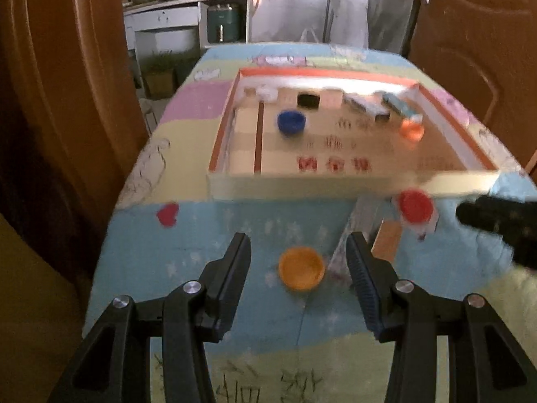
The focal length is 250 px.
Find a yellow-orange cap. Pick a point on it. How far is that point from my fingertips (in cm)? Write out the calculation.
Where the fingertips would meet: pixel (299, 238), depth: about 13.1 cm
Yellow-orange cap: pixel (301, 268), depth: about 15.7 cm
Forward = object depth - fingertip depth = 15.7 - 13.1 = 2.6 cm
Right of the fingertips: about 0.1 cm
Down from the fingertips: about 2.8 cm
Distance = sqrt(forward^2 + right^2 + down^2) = sqrt(2.6^2 + 0.1^2 + 2.8^2) = 3.8 cm
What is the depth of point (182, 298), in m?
0.068
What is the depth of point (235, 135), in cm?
26.0
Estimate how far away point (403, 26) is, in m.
1.201
